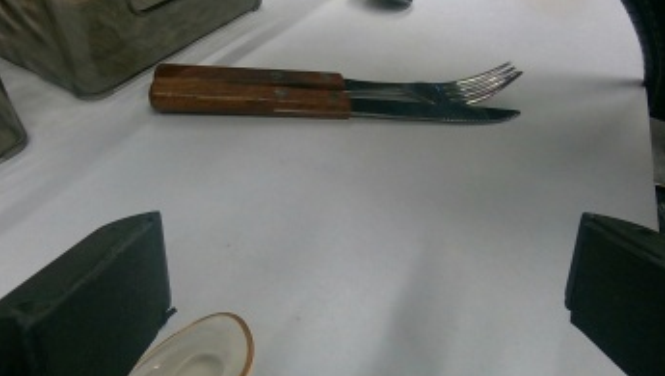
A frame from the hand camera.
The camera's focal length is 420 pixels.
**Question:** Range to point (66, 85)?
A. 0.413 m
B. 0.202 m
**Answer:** B

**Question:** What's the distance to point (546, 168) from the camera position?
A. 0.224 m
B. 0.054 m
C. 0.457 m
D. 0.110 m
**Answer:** A

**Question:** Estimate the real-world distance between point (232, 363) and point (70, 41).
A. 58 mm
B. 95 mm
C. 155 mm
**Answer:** C

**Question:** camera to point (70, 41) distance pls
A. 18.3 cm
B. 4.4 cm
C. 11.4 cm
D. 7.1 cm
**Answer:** A

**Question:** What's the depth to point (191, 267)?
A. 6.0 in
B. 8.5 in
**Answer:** A

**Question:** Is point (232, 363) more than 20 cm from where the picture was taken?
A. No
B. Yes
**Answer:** A

